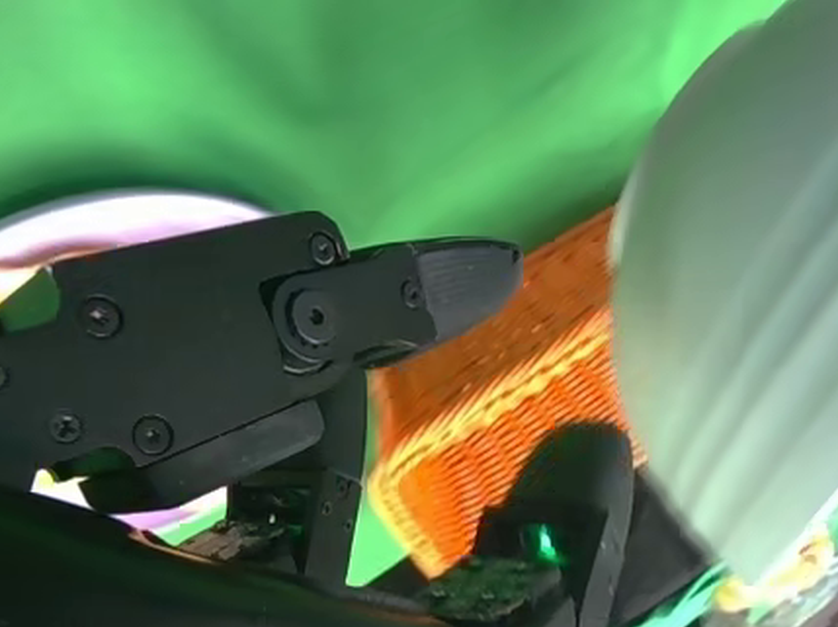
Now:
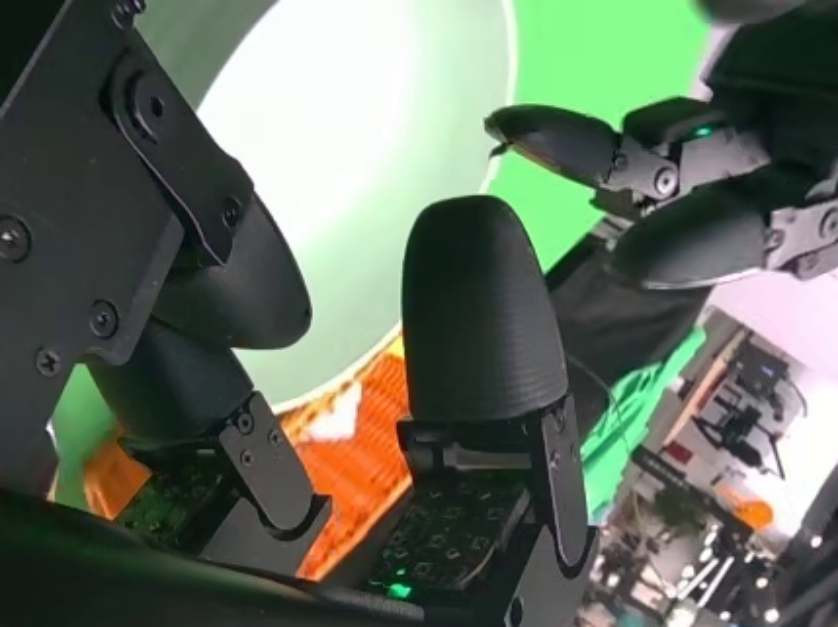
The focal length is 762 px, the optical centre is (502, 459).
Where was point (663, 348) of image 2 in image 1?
out of view
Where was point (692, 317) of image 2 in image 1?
out of view
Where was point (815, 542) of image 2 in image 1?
out of view
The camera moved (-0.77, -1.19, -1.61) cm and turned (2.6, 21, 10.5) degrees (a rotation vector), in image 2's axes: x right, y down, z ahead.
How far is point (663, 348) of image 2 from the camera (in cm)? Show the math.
Match in image 1: out of view, so can't triangulate
Depth by eye ≈ 123.2 cm
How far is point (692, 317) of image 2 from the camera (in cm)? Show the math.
Match in image 1: out of view, so can't triangulate
Depth by eye ≈ 125.4 cm
